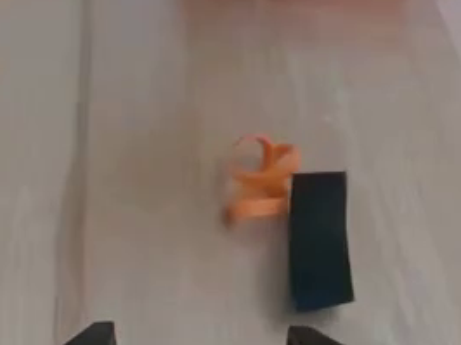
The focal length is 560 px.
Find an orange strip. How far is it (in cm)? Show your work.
Pixel: (262, 195)
Opposite edges: (232, 178), (289, 183)
Apparent size = sqrt((289 - 232)^2 + (183 - 178)^2) = 57 px
True size ≈ 2.2 cm
Depth = focal length * true size / apparent size = 560 * 2.2 / 57 = 21.6 cm
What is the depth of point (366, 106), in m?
0.261
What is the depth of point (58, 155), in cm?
22.8
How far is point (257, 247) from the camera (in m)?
0.216
